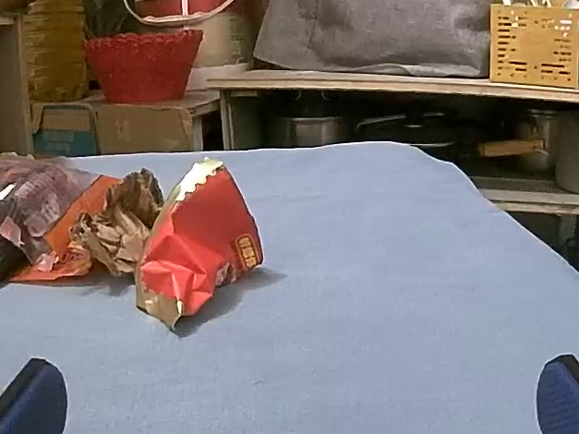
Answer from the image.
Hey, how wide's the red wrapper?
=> 5.0 cm
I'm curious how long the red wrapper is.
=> 7.6 cm
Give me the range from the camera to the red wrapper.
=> 31.1 cm
